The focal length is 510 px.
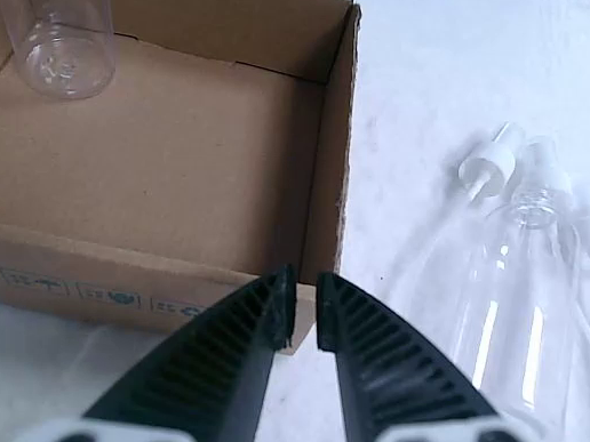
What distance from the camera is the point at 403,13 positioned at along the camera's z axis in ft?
1.277

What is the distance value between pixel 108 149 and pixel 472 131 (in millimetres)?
219

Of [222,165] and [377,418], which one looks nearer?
[377,418]

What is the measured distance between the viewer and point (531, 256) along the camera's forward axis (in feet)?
0.904

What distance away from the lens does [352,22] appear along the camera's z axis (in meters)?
0.280

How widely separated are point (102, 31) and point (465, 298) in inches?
9.36

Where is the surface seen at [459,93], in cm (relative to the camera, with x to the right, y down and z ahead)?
(11.1, -8.7, 34.2)

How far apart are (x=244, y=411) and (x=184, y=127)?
229 mm

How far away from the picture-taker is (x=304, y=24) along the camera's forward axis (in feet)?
0.994

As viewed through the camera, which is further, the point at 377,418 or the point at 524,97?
the point at 524,97

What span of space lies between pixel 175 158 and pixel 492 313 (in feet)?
0.616

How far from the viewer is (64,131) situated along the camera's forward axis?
0.287 meters

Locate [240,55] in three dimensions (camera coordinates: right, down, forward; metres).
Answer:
(-0.035, -0.106, 0.329)

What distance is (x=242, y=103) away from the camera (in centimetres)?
32.0

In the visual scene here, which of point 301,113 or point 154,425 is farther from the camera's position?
point 301,113

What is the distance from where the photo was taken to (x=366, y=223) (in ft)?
0.893

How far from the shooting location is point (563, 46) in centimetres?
39.2

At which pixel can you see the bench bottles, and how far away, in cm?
[523, 311], 25.8 cm

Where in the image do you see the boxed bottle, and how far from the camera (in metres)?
(60, 13), 0.269 metres
